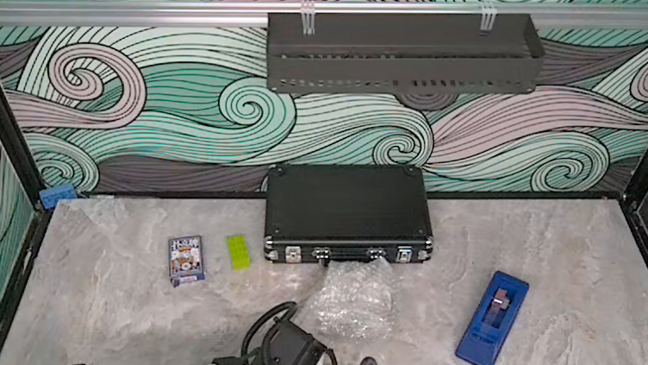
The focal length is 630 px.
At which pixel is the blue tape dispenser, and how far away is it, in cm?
(499, 308), 99.8 cm
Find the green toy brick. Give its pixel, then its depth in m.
(239, 250), 1.139 m
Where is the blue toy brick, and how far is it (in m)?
(50, 197), 1.246 m
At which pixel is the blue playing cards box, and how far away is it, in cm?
(185, 254), 112.0 cm
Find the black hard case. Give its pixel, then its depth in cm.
(327, 213), 114.6 cm
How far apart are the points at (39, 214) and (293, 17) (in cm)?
67.2
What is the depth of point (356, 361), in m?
1.012
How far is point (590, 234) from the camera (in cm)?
118.1
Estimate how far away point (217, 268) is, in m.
1.125
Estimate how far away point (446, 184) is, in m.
1.269
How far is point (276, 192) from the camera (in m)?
1.199
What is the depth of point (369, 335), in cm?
96.9
